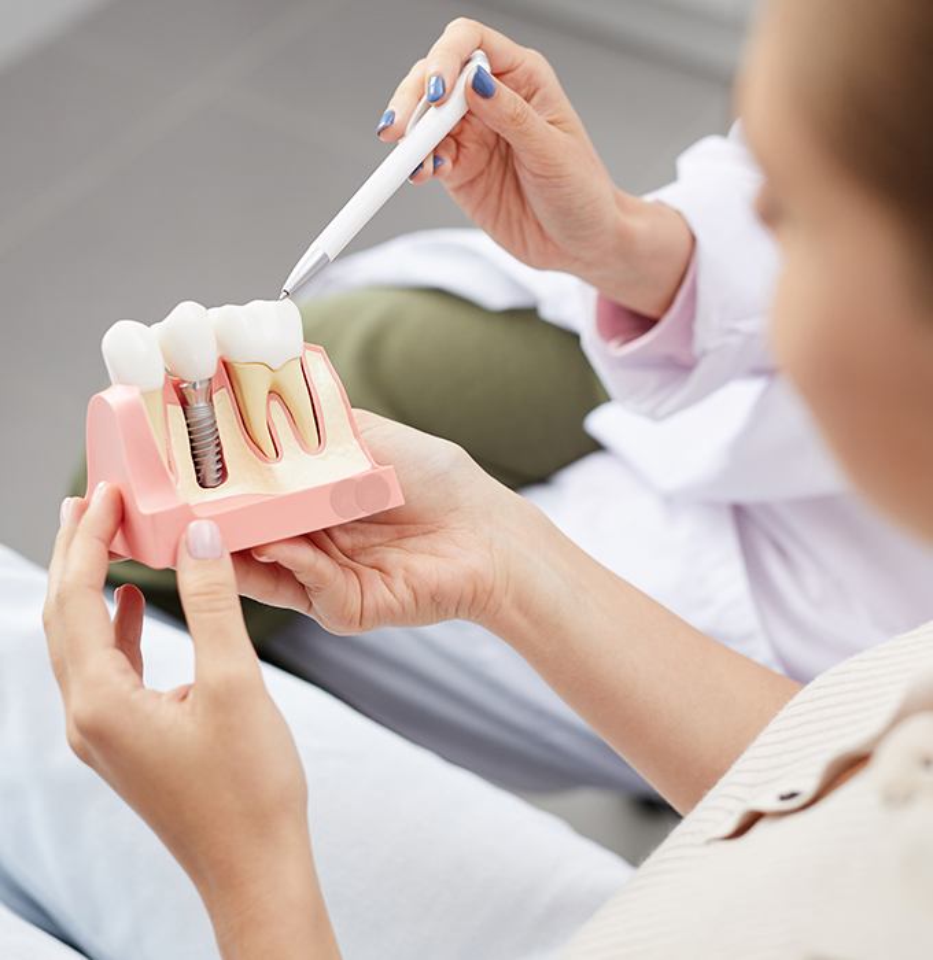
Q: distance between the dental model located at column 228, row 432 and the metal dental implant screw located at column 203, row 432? 2.1 cm
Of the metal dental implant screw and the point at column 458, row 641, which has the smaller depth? the metal dental implant screw
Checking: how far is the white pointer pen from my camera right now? 91.9 cm
